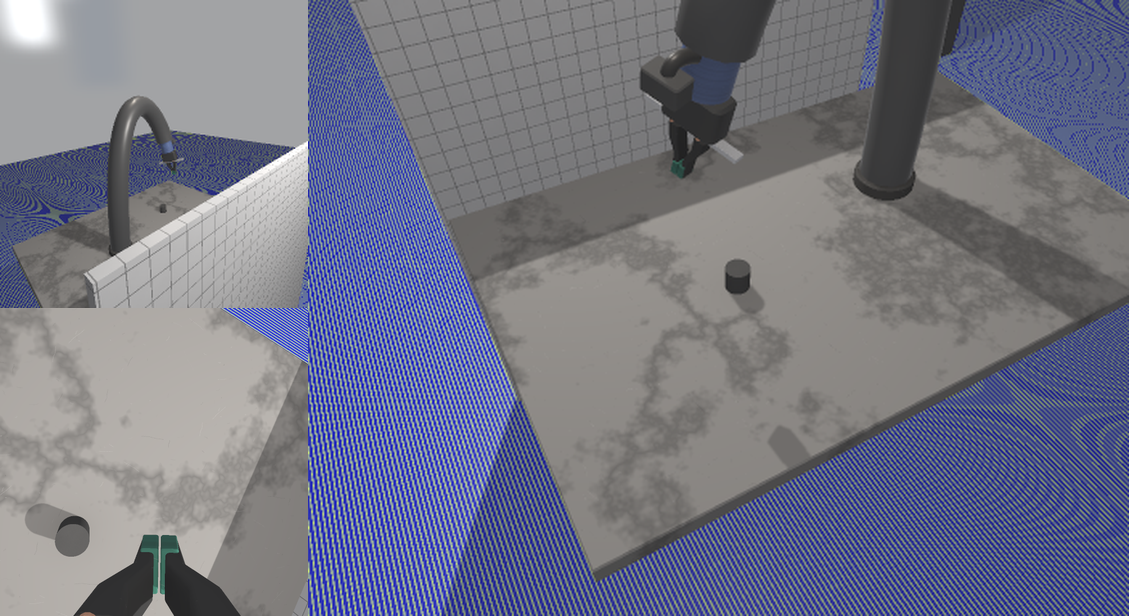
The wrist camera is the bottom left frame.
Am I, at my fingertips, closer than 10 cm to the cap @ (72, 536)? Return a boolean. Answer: False
